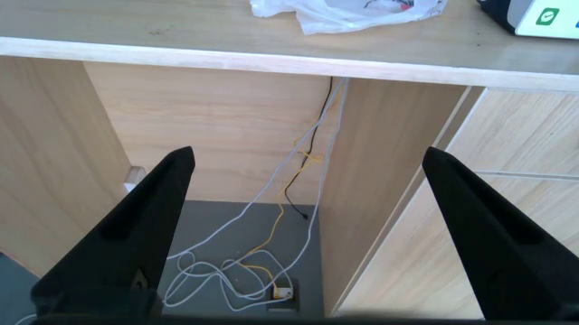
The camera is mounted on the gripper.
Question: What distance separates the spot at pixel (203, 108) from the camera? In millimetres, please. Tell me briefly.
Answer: Maybe 930 mm.

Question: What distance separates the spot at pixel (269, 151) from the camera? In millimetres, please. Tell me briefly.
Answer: Maybe 1054 mm.

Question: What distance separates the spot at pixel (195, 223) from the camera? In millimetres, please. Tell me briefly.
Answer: Maybe 1206 mm.

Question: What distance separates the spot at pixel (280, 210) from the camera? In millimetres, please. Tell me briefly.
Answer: Maybe 1254 mm.

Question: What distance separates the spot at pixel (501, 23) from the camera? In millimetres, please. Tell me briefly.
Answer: Maybe 356 mm.

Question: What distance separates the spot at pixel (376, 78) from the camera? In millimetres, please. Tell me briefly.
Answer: Maybe 275 mm.

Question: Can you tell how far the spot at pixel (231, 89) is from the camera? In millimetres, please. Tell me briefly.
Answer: 878 mm.

